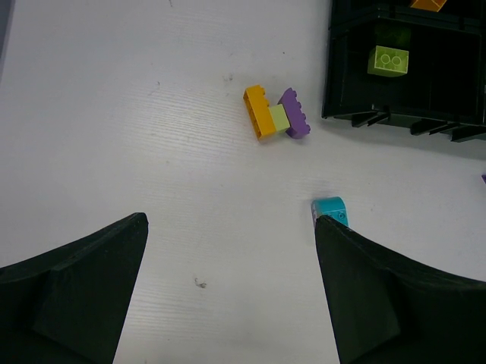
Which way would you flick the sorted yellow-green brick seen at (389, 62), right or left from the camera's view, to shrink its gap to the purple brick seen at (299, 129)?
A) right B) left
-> B) left
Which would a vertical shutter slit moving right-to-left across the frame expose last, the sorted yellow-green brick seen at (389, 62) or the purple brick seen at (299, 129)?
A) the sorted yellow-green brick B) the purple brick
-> B) the purple brick
